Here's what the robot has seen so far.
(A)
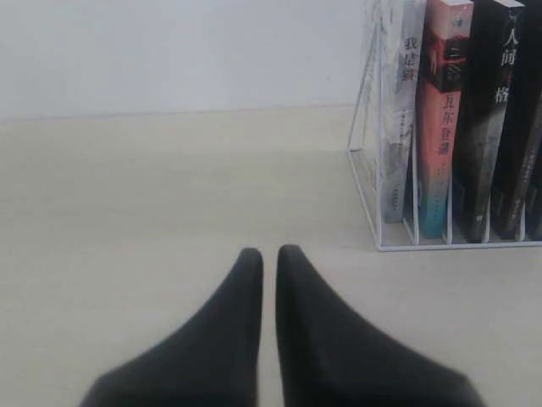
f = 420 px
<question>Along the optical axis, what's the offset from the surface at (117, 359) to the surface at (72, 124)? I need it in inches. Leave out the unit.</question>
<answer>14.5</answer>
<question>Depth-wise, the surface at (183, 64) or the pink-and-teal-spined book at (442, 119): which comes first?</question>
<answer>pink-and-teal-spined book at (442, 119)</answer>
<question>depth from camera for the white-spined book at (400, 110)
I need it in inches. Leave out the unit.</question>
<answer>14.0</answer>
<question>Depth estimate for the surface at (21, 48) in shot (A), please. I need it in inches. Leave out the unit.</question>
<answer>24.9</answer>
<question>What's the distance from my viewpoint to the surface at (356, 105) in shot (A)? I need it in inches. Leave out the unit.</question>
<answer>26.3</answer>
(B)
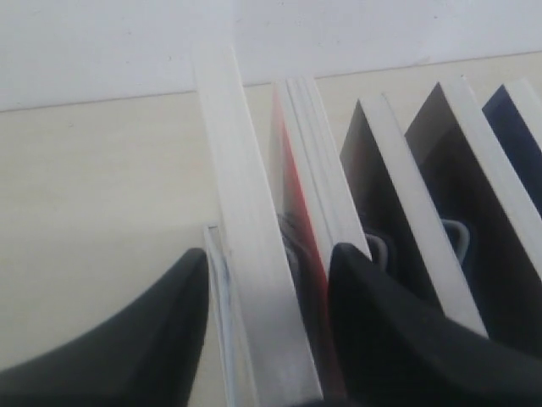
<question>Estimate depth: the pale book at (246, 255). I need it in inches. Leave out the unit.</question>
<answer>5.2</answer>
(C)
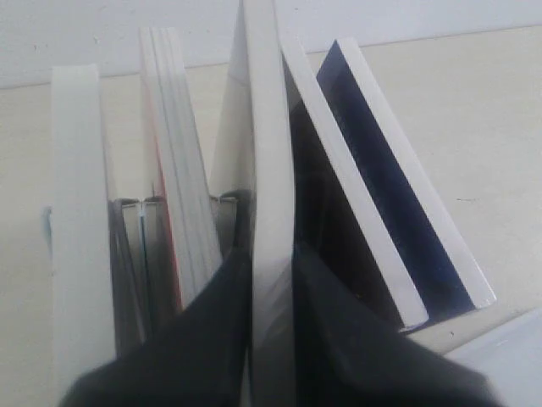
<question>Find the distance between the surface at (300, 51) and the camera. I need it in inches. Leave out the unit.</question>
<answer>8.3</answer>
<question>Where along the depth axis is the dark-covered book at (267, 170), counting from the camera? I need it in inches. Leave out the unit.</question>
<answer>4.5</answer>
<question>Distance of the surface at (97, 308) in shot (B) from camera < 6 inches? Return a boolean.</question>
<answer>false</answer>
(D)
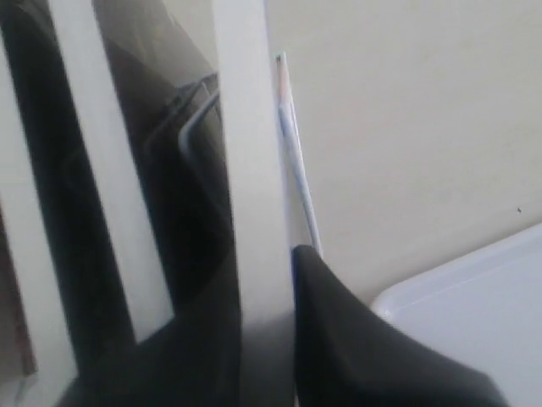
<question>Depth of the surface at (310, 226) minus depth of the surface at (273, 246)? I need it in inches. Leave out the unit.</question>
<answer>8.4</answer>
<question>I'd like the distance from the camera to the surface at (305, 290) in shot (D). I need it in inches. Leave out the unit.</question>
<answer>3.6</answer>
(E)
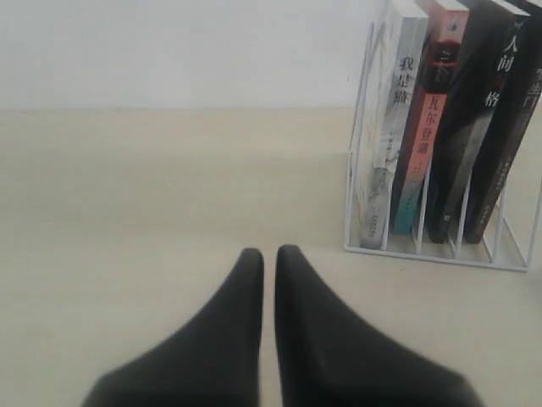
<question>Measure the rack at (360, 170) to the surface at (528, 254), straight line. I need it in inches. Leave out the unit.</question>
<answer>6.6</answer>
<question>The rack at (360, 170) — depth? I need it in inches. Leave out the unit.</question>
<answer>16.6</answer>
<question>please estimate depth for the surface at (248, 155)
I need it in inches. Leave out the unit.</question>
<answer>21.7</answer>
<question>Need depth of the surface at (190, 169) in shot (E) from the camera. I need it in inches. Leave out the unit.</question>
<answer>20.6</answer>
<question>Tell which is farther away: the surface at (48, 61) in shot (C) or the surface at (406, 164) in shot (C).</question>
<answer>surface at (48, 61) in shot (C)</answer>
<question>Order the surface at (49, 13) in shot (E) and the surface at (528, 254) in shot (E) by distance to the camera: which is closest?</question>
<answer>surface at (528, 254) in shot (E)</answer>
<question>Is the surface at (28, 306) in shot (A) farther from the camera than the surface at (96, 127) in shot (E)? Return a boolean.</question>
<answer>false</answer>
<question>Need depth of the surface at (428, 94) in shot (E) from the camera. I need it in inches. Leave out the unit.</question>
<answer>12.8</answer>
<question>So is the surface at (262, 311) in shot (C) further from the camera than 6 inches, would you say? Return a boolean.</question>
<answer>false</answer>
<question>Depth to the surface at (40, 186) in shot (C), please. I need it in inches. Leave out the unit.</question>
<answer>14.6</answer>
